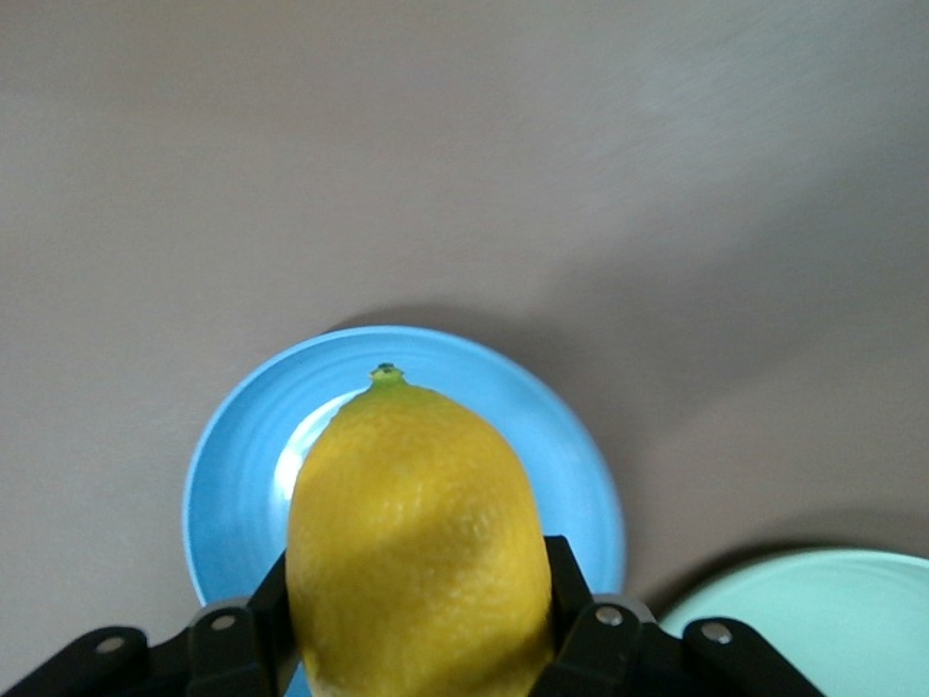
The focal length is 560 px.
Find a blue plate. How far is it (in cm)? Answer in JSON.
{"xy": [256, 442], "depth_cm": 25.6}
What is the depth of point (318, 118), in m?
0.24
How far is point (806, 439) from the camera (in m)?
0.24
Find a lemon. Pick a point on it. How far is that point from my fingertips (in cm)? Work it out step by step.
Where the fingertips would meet: at (431, 555), depth ≈ 16.4 cm
Lemon: at (421, 577), depth ≈ 10.8 cm
Ahead = object depth − fingertip depth = 10.8 − 16.4 = -5.6 cm
Right of the fingertips ≈ 0.2 cm
Down from the fingertips ≈ -1.6 cm
Distance = √(ahead² + right² + down²) = √((-5.6)² + 0.2² + (-1.6)²) = 5.8 cm
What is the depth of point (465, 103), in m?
0.23
